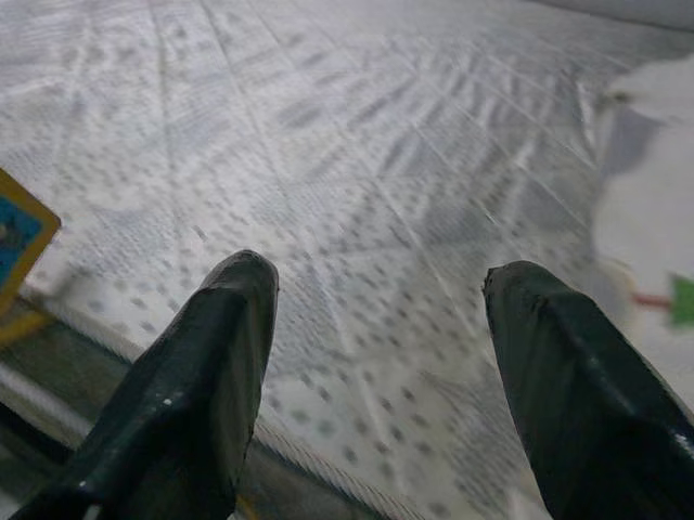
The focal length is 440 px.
Question: What's the difference between how far the surface at (43, 103) is and how far the surface at (198, 248) is from the camera?
Answer: 149mm.

Question: Using depth, how far is the surface at (259, 290) from the surface at (245, 219)?
Answer: 314mm.

Question: I'd like the distance from the camera to the surface at (627, 287).
Answer: 247mm.

Question: How far from the camera would you say the surface at (259, 290) is?
Answer: 83mm.

Question: Depth to the surface at (361, 138), please.
Answer: 517mm.

Question: whats closer to the camera the surface at (245, 219) or the surface at (412, 303)
Answer: The surface at (412, 303).

